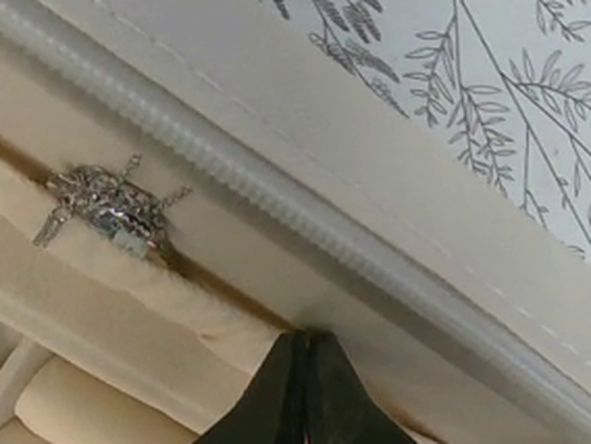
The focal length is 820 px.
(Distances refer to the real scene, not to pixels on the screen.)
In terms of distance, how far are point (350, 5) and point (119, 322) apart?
10.2 cm

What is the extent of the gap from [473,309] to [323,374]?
0.122 feet

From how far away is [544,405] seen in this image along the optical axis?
0.302 ft

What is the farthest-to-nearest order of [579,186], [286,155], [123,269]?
1. [579,186]
2. [123,269]
3. [286,155]

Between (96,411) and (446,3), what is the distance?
13.8cm

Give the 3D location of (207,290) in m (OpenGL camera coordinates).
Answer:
(-0.018, -0.014, -0.164)

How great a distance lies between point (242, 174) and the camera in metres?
0.077

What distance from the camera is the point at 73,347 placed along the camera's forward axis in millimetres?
167

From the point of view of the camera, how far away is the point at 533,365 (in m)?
0.089

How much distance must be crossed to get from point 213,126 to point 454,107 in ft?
0.520

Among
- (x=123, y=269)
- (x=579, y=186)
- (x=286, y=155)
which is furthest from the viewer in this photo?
(x=579, y=186)

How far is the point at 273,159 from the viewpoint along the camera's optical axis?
0.078 m

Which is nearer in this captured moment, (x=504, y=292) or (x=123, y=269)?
(x=504, y=292)

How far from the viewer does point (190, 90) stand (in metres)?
0.075

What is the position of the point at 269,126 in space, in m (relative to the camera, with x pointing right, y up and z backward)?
(-0.002, 0.009, -0.080)

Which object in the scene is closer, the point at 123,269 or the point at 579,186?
the point at 123,269

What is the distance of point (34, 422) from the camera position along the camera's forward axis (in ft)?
0.552

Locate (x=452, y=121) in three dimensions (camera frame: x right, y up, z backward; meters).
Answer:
(0.043, 0.027, -0.224)

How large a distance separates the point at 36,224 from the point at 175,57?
0.100m

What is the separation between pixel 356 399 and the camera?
10.8 cm

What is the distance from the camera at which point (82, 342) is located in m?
0.167

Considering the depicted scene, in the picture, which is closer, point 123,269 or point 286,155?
point 286,155

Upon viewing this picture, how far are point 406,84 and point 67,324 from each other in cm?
10.9
